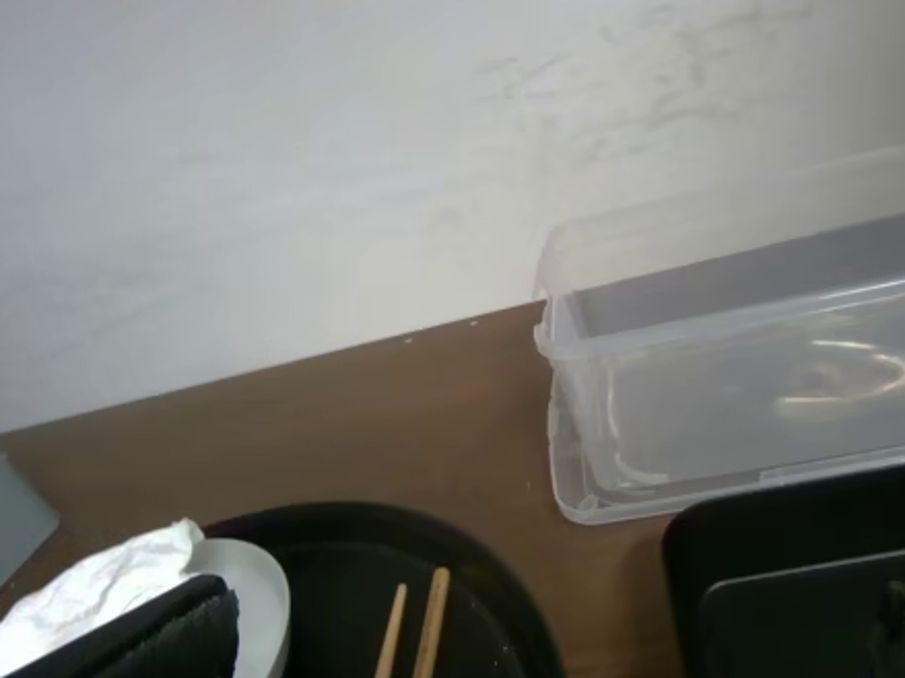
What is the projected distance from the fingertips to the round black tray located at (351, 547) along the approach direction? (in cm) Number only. 23.0
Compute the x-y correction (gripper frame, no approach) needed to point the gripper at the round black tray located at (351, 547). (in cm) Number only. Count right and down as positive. (-11.3, 17.9)
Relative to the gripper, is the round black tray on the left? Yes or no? Yes
